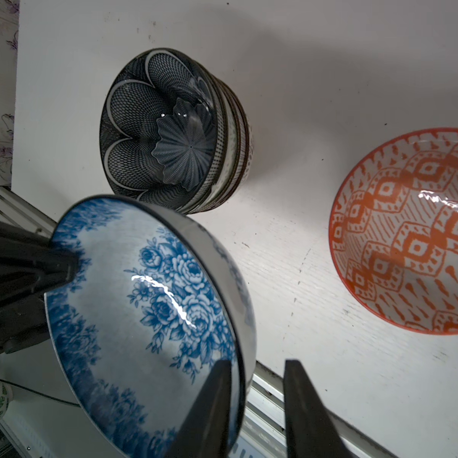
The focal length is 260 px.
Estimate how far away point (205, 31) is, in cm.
27.7
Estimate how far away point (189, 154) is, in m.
0.228
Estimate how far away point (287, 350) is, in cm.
28.4
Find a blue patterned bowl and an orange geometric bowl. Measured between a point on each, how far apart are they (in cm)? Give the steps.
Blue patterned bowl: pixel (152, 313), depth ≈ 15.6 cm
Orange geometric bowl: pixel (444, 221), depth ≈ 19.3 cm
Difference across the image ≈ 21.2 cm
Depth difference = 19.3 - 15.6 = 3.7 cm
Straight-line distance = √(difference across the image² + depth difference²) = √(21.2² + 3.7²) = 21.5 cm
